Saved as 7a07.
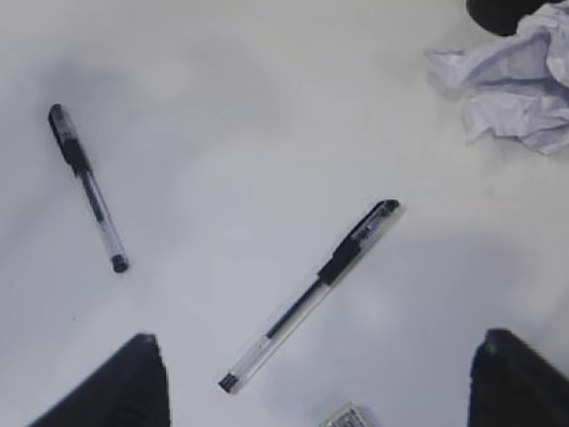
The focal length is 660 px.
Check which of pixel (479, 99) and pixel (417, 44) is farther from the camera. pixel (417, 44)
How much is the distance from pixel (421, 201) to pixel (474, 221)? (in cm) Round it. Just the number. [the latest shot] 4
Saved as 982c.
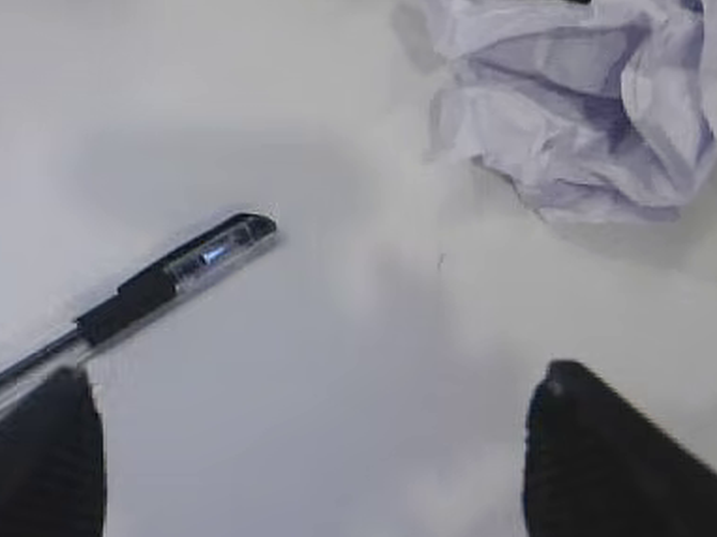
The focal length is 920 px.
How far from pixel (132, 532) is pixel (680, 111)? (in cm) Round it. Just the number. 20
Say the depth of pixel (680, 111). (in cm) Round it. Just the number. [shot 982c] 28
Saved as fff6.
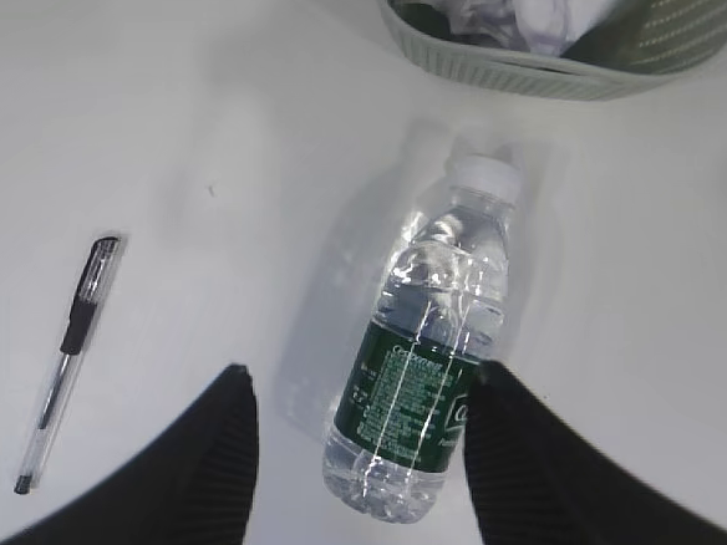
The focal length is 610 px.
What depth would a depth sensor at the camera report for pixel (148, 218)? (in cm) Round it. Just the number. 34
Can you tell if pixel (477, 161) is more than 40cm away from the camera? Nope
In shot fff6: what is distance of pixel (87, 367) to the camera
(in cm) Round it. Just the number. 35
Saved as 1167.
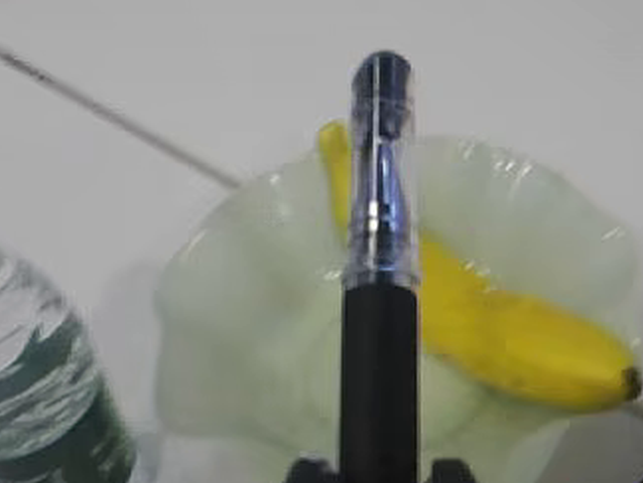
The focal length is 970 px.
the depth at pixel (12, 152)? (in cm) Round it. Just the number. 64
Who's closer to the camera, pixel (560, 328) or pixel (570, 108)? pixel (560, 328)
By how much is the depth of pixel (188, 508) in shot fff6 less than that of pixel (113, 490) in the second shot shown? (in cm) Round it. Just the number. 18
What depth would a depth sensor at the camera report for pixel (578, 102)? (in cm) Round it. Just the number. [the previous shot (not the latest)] 32
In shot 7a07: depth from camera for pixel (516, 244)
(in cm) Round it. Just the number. 38
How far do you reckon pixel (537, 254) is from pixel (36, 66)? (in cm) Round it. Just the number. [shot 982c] 18
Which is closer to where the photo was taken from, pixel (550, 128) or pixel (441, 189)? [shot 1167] pixel (441, 189)
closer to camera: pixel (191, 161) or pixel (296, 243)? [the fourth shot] pixel (296, 243)
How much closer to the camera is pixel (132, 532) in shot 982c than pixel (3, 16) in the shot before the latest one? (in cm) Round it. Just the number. 8
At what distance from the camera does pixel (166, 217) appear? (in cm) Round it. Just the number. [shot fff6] 34
